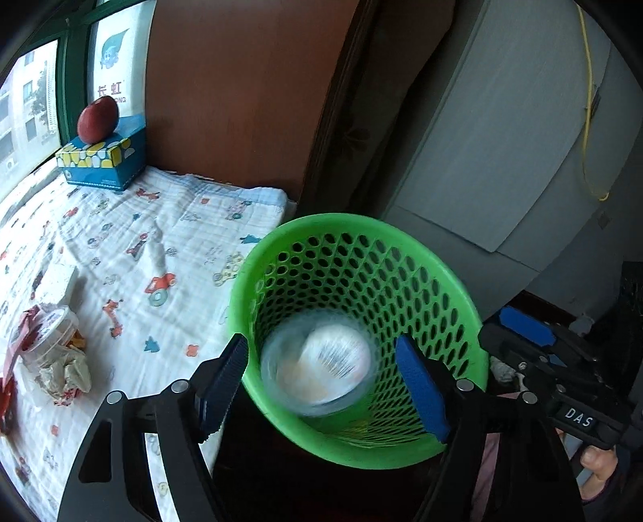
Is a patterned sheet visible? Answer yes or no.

yes

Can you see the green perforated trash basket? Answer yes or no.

yes

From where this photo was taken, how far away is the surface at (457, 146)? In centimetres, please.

approx. 43.8 cm

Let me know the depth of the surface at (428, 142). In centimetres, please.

approx. 45.4 cm

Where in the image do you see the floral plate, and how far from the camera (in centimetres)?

floral plate not visible

